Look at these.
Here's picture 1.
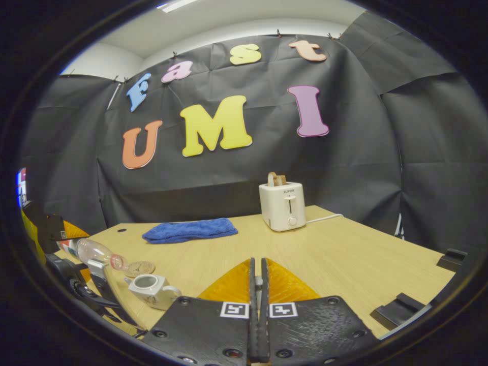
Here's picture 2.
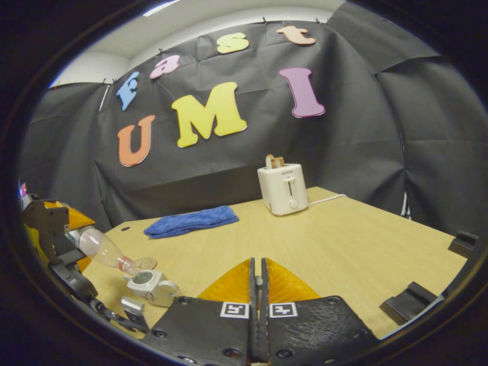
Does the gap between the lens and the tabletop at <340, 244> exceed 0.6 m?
no
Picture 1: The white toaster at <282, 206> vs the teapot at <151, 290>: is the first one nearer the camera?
no
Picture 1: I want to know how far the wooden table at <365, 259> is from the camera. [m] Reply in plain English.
The wooden table at <365, 259> appears at a camera distance of 0.24 m.
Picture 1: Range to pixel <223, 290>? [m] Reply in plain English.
In camera coordinates, pixel <223, 290> has a depth of 0.08 m.
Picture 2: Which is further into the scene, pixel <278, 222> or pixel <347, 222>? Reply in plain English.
Of pixel <278, 222> and pixel <347, 222>, the one sitting further away is pixel <278, 222>.
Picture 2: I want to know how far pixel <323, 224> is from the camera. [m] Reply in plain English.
Pixel <323, 224> has a depth from the camera of 0.38 m.
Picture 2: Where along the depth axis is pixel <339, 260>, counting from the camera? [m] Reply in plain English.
The estimated depth of pixel <339, 260> from the camera is 0.22 m.
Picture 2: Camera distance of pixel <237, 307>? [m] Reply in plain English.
The distance between the lens and pixel <237, 307> is 0.06 m.
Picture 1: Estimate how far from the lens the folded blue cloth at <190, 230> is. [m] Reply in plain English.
Along the camera's viewing axis, the folded blue cloth at <190, 230> is 0.57 m out.
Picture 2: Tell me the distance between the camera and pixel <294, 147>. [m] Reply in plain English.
The range from the camera to pixel <294, 147> is 0.72 m.
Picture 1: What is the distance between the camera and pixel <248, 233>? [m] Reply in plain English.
The depth at pixel <248, 233> is 0.55 m.
